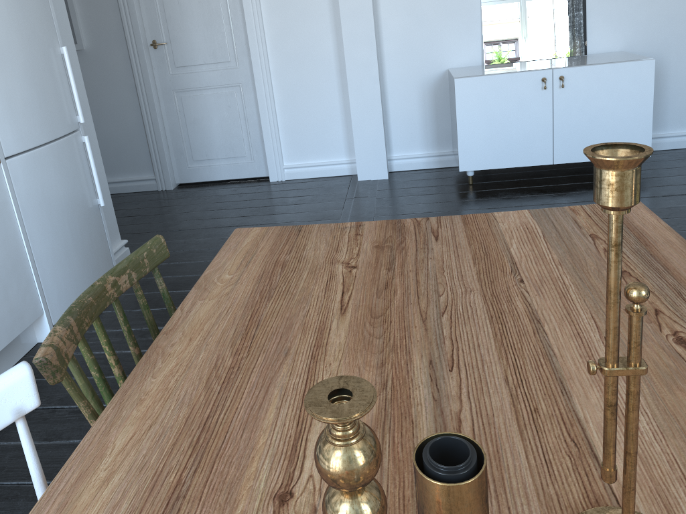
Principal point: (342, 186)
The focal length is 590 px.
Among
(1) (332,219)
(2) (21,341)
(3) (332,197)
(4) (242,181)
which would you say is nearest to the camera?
(2) (21,341)

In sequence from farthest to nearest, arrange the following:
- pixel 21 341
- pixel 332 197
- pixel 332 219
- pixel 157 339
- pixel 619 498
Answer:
pixel 332 197 → pixel 332 219 → pixel 21 341 → pixel 157 339 → pixel 619 498

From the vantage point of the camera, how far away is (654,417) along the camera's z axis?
0.74 m

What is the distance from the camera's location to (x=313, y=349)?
3.19 feet

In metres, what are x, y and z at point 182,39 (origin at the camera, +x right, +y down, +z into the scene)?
(-1.20, -1.10, 4.42)

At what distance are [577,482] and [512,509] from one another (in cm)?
8

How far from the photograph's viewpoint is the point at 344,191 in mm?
4160

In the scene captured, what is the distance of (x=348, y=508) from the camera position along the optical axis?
1.53ft

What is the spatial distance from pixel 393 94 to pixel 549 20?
1.18 metres

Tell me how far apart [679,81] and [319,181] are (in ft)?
8.68

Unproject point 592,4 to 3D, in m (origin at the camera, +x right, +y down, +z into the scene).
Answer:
(1.70, -1.25, 4.03)

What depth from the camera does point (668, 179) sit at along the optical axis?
365cm

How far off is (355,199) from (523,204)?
42.5 inches

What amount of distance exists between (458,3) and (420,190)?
134cm

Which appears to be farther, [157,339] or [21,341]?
[21,341]

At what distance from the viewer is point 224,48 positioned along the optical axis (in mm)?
4407

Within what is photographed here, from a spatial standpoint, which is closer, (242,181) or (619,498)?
(619,498)

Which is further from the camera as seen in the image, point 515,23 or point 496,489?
point 515,23

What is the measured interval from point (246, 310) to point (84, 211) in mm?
2010

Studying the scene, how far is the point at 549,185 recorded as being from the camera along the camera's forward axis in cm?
381

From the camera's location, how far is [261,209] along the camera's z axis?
3971 mm

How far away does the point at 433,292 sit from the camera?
1115mm

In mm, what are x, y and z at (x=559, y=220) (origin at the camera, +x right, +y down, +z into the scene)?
(505, 79, 1378)
